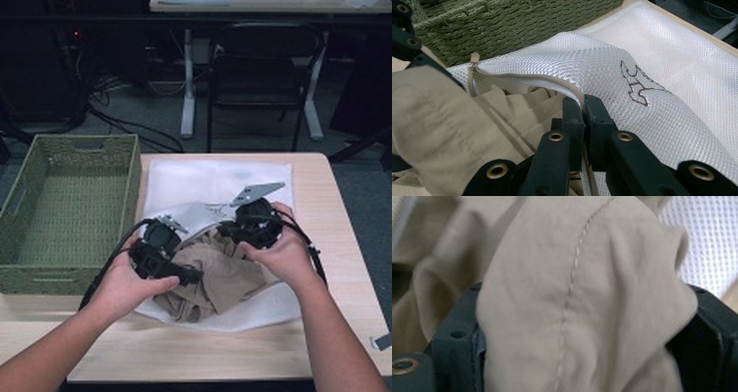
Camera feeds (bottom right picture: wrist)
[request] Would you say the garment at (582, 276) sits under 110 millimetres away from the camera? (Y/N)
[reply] Y
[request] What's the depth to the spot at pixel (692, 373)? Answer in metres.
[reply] roughly 0.086 metres
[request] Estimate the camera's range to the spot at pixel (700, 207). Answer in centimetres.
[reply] roughly 23.7 centimetres
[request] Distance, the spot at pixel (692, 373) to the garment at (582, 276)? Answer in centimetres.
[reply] roughly 3.7 centimetres
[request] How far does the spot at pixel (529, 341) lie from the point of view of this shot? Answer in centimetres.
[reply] roughly 8.0 centimetres
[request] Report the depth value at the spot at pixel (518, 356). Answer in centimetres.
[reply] roughly 8.0 centimetres
